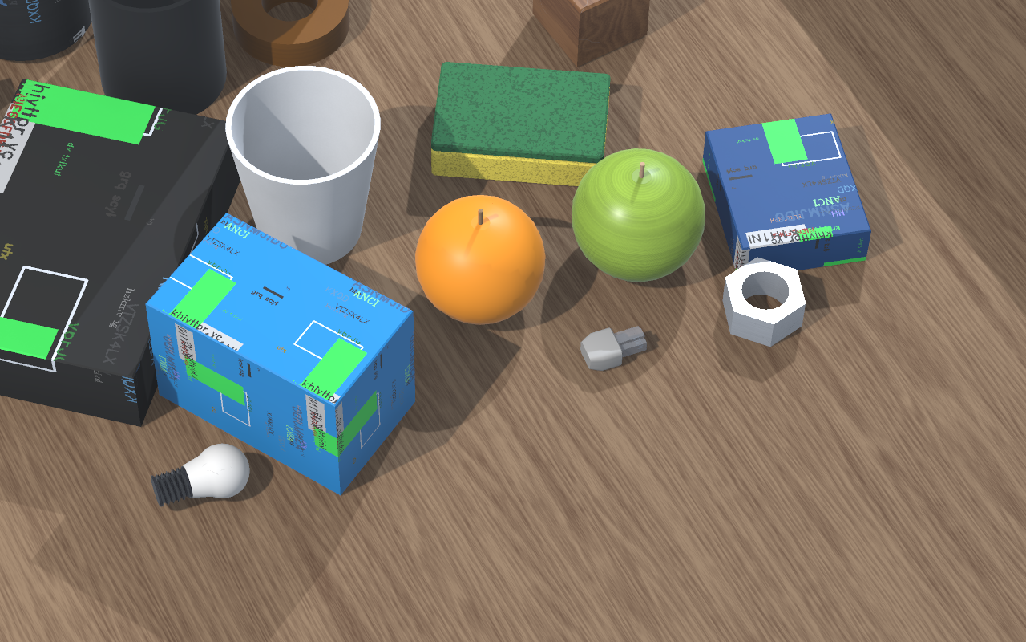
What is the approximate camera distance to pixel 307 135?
1.518 m

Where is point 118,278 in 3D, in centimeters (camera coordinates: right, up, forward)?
(-20.2, 2.2, 145.4)

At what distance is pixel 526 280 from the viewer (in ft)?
4.789

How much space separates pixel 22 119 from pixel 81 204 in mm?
68

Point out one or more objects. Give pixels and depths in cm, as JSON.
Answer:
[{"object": "cup", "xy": [306, 144], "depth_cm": 152.3}, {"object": "box", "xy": [786, 193], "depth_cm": 151.5}]

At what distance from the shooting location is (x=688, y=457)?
1.448m

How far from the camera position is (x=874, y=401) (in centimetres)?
146.9

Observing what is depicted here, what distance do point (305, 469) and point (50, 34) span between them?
31.7 cm

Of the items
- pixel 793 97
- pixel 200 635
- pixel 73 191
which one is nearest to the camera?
pixel 200 635

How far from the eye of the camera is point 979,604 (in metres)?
1.399

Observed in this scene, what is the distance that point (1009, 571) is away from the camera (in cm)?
141.0

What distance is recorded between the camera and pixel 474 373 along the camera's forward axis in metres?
1.476

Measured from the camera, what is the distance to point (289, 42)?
158.4 centimetres

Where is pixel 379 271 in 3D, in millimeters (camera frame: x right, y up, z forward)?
(-71, 26, 1515)

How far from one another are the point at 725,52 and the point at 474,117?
0.162 meters

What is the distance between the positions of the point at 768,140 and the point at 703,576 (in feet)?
0.865

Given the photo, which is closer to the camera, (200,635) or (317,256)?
(200,635)

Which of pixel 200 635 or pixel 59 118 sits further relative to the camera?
pixel 59 118
